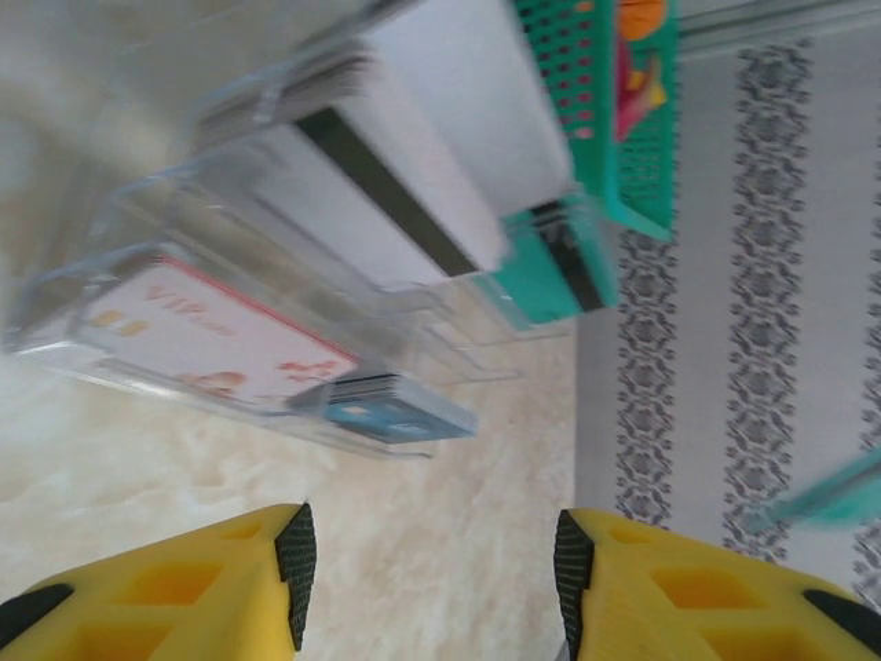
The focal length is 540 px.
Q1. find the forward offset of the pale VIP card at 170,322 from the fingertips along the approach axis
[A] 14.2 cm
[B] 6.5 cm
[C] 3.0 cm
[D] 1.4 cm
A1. [B] 6.5 cm

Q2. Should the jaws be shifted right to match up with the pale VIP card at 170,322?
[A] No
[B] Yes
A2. [A] No

